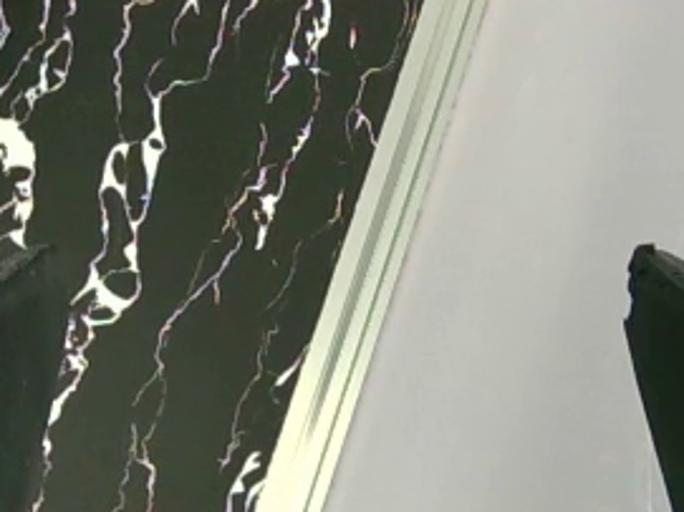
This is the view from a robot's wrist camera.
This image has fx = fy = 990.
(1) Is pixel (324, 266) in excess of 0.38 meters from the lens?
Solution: yes
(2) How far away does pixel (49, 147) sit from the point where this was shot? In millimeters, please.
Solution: about 403 millimeters
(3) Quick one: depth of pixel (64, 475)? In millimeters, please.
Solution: about 428 millimeters
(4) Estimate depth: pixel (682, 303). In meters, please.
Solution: about 0.124 meters
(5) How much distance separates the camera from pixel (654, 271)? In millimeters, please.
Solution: about 135 millimeters
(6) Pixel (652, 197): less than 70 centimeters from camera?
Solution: yes
